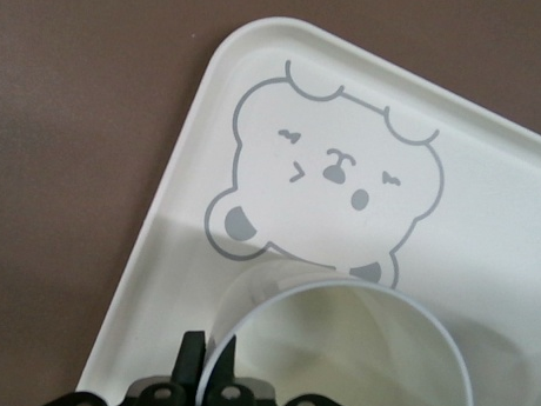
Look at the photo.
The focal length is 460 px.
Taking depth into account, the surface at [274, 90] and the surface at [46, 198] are 108 millimetres apart.
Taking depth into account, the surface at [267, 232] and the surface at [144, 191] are 57 millimetres apart.
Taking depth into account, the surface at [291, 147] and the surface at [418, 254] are 78 millimetres apart.
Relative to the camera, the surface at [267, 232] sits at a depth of 202 millimetres.
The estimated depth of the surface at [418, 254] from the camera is 217 millimetres.
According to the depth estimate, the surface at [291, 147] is 203 millimetres from the camera.
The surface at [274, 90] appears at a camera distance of 200 millimetres.
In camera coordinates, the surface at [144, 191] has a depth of 193 millimetres.
